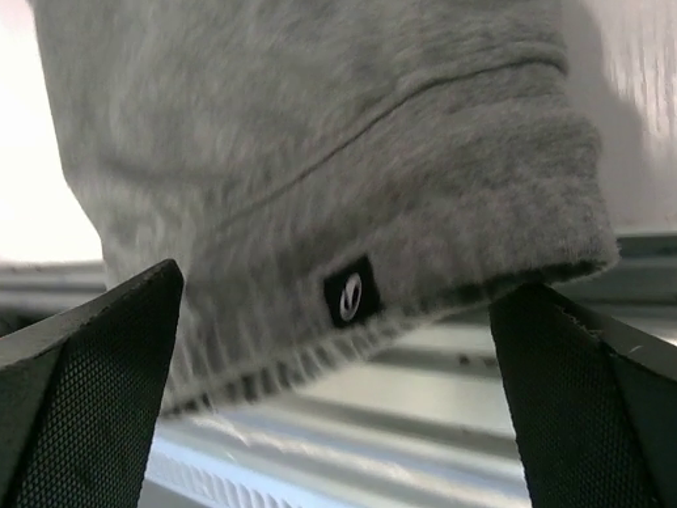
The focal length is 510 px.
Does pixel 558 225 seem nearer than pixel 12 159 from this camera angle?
Yes

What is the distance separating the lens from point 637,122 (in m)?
0.13

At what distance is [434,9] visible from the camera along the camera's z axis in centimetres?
13.6

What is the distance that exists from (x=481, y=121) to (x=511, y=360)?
62 mm

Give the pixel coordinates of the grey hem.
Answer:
(342, 144)

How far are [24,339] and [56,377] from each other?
0.033ft

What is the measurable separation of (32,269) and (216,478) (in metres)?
0.23

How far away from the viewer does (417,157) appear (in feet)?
0.45

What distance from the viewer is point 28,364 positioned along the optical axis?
3.06 inches

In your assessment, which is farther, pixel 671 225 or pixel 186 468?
pixel 186 468

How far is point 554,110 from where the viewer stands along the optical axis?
126 mm

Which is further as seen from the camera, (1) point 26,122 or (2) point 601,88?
(1) point 26,122

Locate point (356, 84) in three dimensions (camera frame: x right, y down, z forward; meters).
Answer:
(0.005, -0.051, 0.151)

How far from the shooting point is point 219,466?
274 millimetres

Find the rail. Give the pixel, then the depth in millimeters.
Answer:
[434,471], 186 millimeters

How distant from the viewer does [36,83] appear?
326 millimetres

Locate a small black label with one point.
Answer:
(351,292)

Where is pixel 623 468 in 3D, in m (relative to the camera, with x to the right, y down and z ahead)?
(0.048, 0.036, 0.082)

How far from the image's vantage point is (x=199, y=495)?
0.29 m
